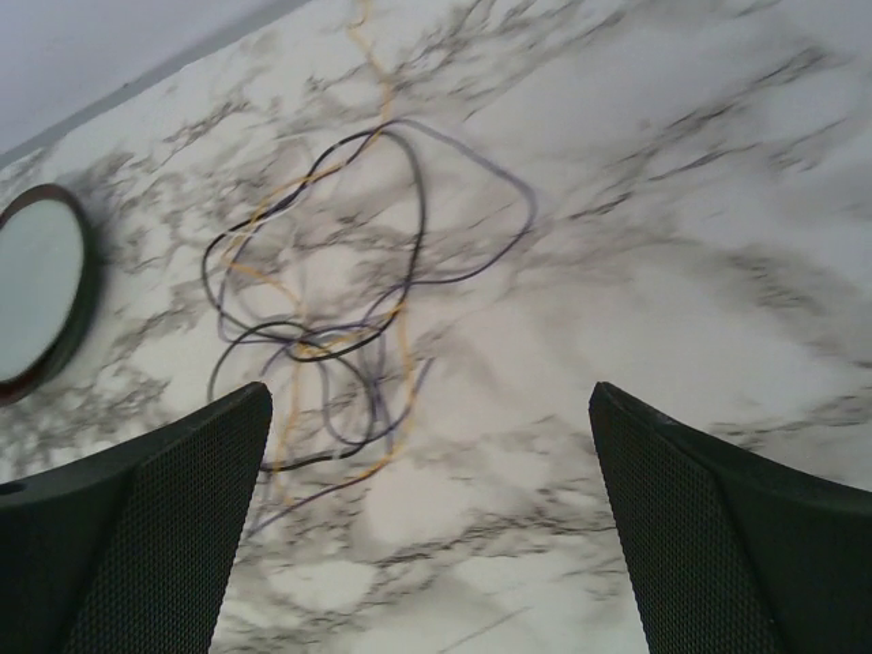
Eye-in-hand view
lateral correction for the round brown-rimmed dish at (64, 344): left
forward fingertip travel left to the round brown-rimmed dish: 181 mm
